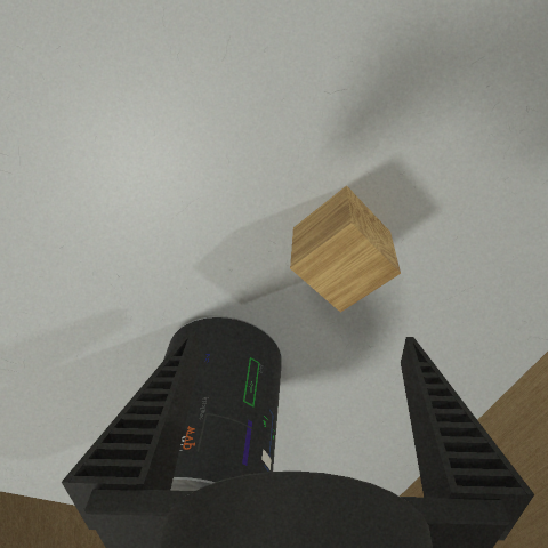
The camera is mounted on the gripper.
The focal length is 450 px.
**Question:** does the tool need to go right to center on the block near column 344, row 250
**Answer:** yes

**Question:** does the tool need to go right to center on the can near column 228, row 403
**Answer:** no

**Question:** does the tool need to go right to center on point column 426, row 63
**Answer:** yes

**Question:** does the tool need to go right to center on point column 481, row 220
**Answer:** yes

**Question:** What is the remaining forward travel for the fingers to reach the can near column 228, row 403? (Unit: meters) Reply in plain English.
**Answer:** Along the tool axis, the can near column 228, row 403 sits beyond the tool tip by 0.028 meters.

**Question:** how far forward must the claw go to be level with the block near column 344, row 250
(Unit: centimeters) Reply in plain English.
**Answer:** The fingertips would draw even with the block near column 344, row 250 after a forward move of 5.6 centimeters.

